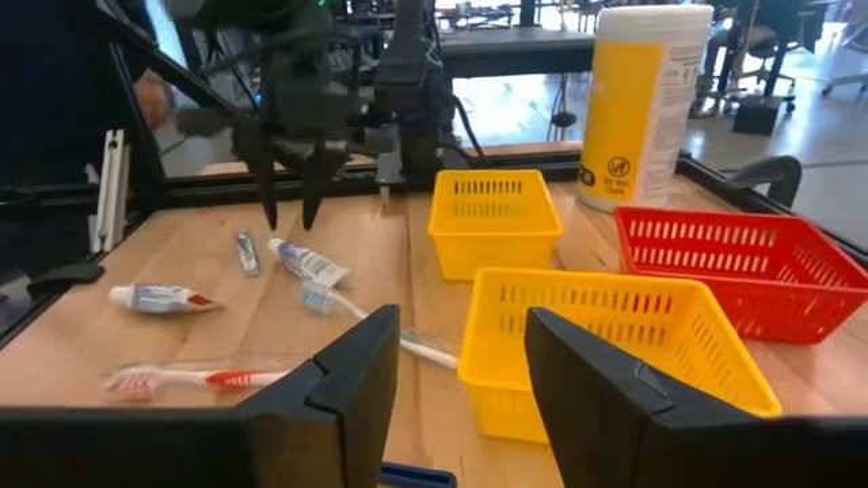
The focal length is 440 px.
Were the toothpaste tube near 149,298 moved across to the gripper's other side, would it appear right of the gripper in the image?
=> Yes
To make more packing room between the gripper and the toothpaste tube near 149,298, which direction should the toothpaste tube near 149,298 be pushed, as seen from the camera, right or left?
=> Left
